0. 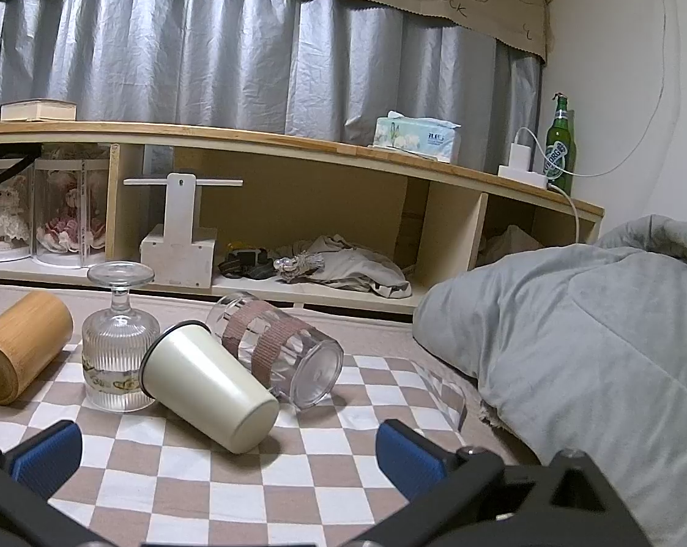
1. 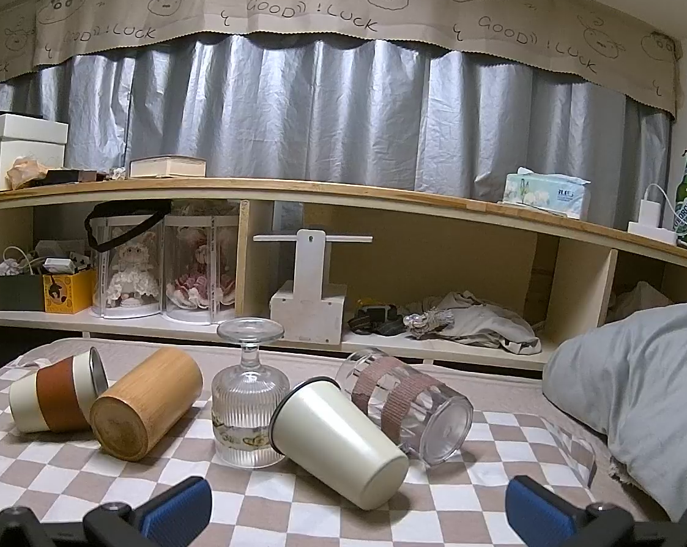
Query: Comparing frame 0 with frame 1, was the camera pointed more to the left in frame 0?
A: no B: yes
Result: A
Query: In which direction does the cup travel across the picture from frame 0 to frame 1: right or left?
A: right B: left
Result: A
